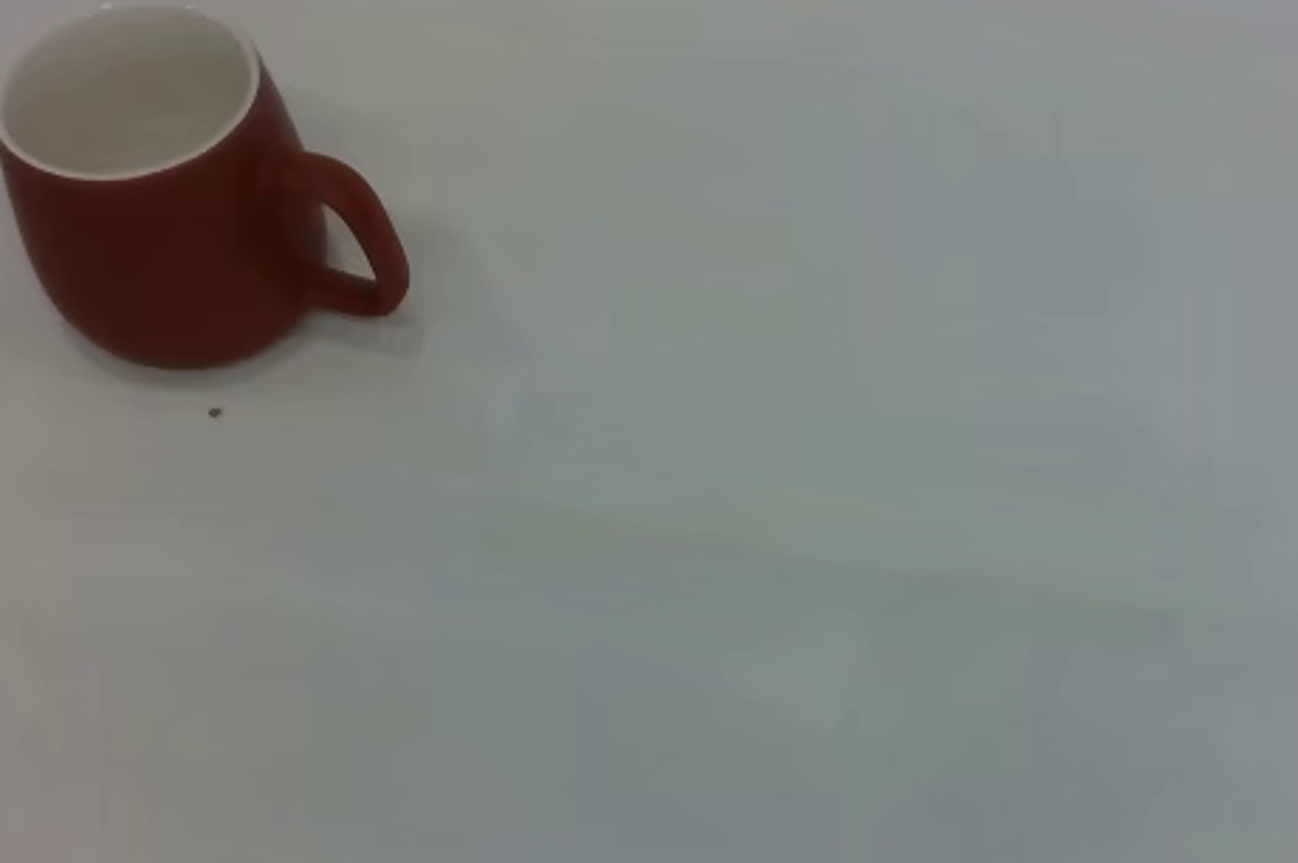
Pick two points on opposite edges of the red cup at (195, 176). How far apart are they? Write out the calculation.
Real size: about 9.0 cm
Opposite edges: (19, 230), (300, 144)
Size in the image = sqrt((300 - 19)^2 + (230 - 144)^2) = 294 px
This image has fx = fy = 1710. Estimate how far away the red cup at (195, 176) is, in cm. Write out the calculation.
Depth = focal length * real size / size in the image = 1710 * 9.0 / 294 = 52.3 cm
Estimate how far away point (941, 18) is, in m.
0.683
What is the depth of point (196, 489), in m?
0.563
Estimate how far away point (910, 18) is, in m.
0.683
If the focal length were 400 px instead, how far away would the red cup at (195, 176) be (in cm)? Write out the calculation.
Depth = focal length * real size / size in the image = 400 * 9.0 / 294 = 12.2 cm
